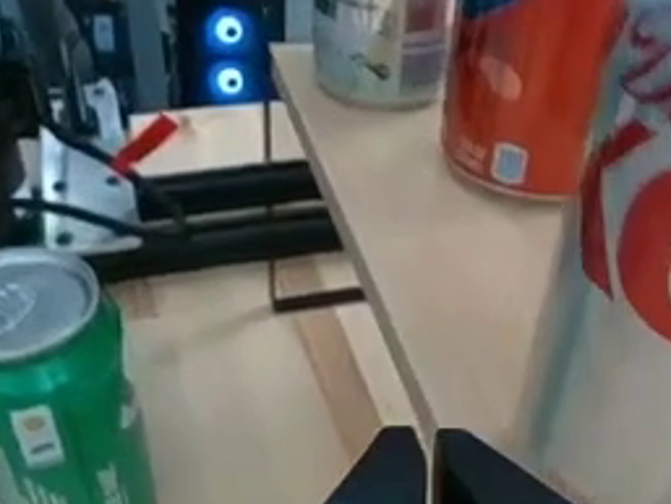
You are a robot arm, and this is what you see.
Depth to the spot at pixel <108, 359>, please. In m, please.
Around 0.276 m.

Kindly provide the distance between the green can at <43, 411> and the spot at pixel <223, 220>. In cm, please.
Around 24.0 cm.

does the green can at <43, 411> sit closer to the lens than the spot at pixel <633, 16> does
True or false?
False.

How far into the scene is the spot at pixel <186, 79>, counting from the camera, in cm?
Around 190.8 cm.

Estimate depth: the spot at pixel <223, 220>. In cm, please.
Around 49.1 cm.

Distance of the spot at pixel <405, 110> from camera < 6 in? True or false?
False.

